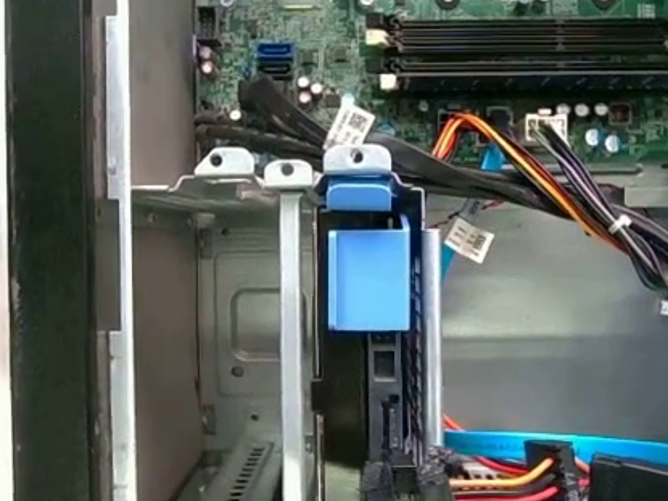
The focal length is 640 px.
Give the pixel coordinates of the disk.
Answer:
(346, 405)

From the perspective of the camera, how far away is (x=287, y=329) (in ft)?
0.553

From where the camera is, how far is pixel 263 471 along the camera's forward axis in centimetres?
27.1

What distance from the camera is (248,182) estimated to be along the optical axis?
0.571ft

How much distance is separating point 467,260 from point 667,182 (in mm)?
105

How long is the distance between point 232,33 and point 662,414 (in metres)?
0.288

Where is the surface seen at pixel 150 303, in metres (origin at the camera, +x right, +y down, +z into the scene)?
(-0.070, 0.020, 0.246)

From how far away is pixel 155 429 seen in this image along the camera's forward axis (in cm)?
23.9

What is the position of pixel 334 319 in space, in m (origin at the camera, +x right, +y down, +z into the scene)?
(0.000, 0.018, 0.164)

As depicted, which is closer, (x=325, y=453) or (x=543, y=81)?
(x=325, y=453)

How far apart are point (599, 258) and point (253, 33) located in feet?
0.674

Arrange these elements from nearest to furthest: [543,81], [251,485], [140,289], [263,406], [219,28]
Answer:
[140,289], [251,485], [543,81], [219,28], [263,406]

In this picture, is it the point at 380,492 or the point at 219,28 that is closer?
the point at 380,492

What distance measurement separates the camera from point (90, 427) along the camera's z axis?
0.153 meters

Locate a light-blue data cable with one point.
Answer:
(575, 448)

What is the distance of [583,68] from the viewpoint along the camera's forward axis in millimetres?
288

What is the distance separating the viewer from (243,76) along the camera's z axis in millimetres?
306

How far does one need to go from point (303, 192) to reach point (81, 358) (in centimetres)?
6.7

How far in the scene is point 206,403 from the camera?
0.322m
